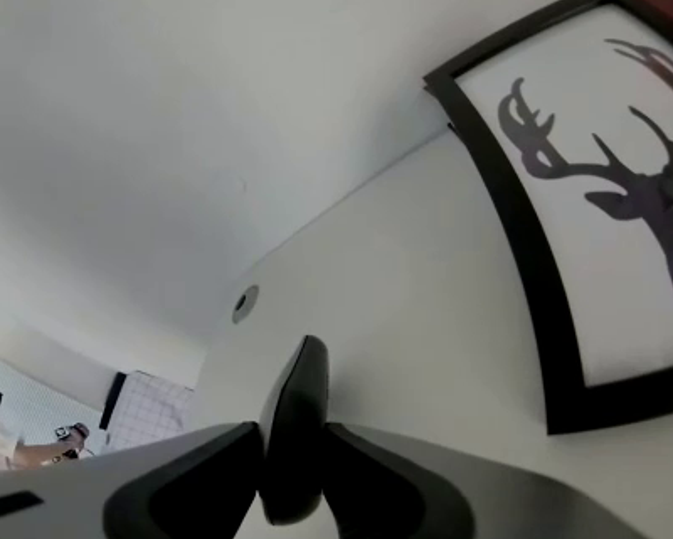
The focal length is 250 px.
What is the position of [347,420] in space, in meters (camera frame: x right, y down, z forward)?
(0.009, 0.095, 0.145)

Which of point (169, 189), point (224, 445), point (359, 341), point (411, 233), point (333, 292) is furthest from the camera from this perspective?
point (169, 189)

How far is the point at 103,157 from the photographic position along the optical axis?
0.27 m

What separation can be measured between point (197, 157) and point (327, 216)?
7.25 inches

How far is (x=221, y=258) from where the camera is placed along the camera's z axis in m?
0.42

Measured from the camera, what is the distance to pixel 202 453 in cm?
5.8

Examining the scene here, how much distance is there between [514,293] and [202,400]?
0.36m

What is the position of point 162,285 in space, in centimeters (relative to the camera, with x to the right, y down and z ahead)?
(-39.1, 2.8, 48.9)

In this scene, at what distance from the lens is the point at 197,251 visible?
409 millimetres

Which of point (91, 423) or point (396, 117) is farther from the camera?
point (91, 423)

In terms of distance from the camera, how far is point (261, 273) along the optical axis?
0.38m

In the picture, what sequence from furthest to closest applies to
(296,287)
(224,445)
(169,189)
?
(169,189) → (296,287) → (224,445)

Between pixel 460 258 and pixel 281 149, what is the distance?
22.8 cm

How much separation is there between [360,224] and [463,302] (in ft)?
0.47

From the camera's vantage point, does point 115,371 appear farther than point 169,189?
Yes

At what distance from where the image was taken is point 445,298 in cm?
15.1

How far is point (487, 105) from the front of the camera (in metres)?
0.12

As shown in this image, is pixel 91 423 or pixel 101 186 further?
pixel 91 423

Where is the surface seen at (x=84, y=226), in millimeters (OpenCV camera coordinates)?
(-488, -103, 356)

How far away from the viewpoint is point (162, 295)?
52.3 centimetres

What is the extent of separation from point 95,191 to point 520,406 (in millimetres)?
557

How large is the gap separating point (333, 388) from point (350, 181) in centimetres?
23.9

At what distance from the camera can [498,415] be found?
0.10 metres
